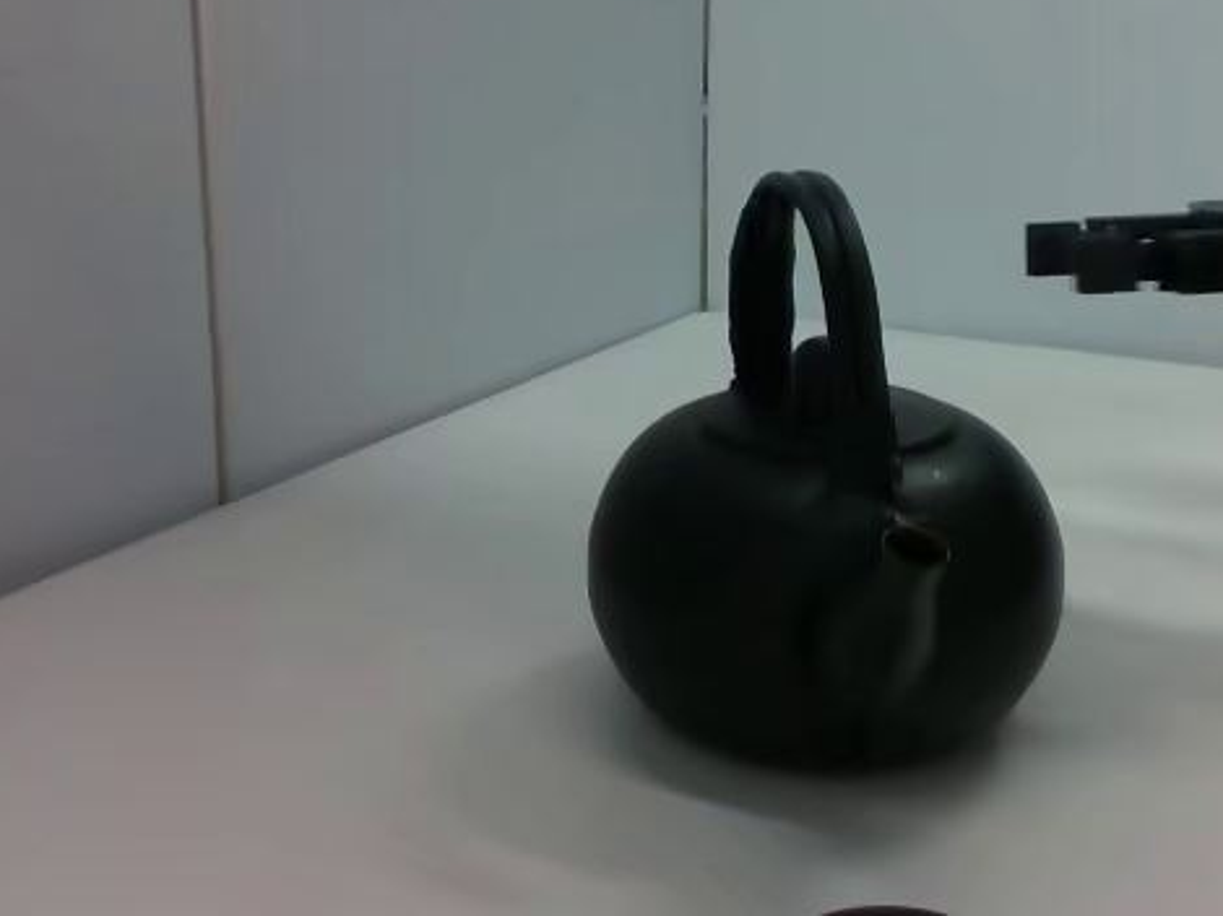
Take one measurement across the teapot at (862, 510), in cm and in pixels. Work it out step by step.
True size ~ 11.4 cm
Opposite edges: (669, 414), (1060, 610)
Apparent size = sqrt((1060 - 669)**2 + (610 - 414)**2) = 437 px
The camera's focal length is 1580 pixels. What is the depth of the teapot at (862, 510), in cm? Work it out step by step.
Depth = focal length * true size / apparent size = 1580 * 11.4 / 437 = 41.2 cm
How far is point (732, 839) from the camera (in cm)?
39.0
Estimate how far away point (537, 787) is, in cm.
41.5
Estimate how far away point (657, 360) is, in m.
0.86
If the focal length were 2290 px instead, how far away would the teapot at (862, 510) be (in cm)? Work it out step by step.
Depth = focal length * true size / apparent size = 2290 * 11.4 / 437 = 59.7 cm
